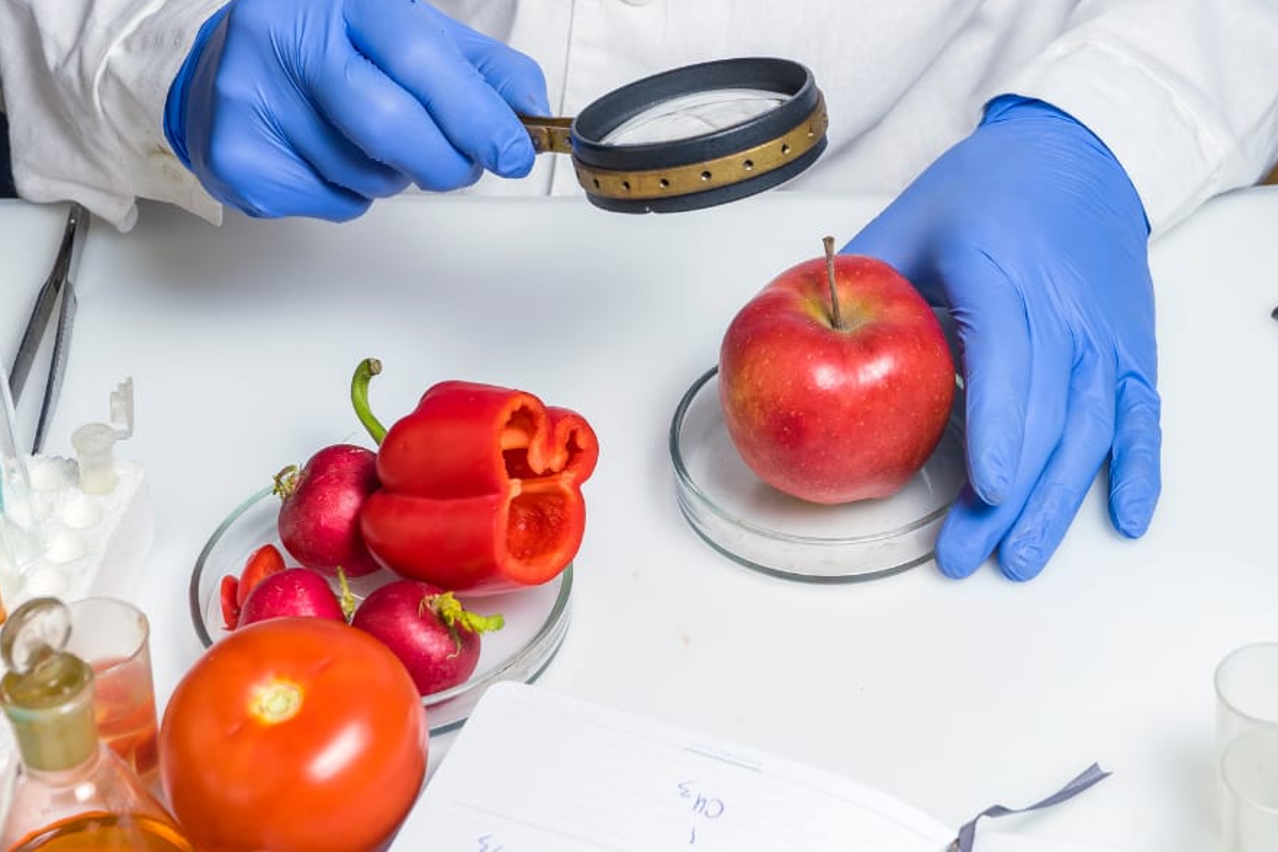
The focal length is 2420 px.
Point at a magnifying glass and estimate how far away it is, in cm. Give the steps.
Pixel: (691, 134)
Endpoints: (540, 151), (824, 113)
Span in pixels = sqrt((824 - 540)^2 + (151 - 113)^2) = 287 px
True span: about 9.9 cm
Distance = focal length * true span / span in pixels = 2420 * 9.9 / 287 = 83.5 cm
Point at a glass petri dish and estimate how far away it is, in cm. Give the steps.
Pixel: (444, 707)
Endpoints: (198, 556), (557, 652)
Span in pixels = sqrt((557 - 198)^2 + (652 - 556)^2) = 372 px
True span: about 12.5 cm
Distance = focal length * true span / span in pixels = 2420 * 12.5 / 372 = 81.3 cm
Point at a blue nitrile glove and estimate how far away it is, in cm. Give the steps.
Pixel: (1037, 327)
Endpoints: (1011, 96), (1046, 562)
Span in pixels = sqrt((1046 - 1011)^2 + (562 - 96)^2) = 467 px
True span: about 17.7 cm
Distance = focal length * true span / span in pixels = 2420 * 17.7 / 467 = 91.7 cm
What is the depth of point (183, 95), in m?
0.996
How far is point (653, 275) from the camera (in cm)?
100.7
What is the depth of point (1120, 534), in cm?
86.0
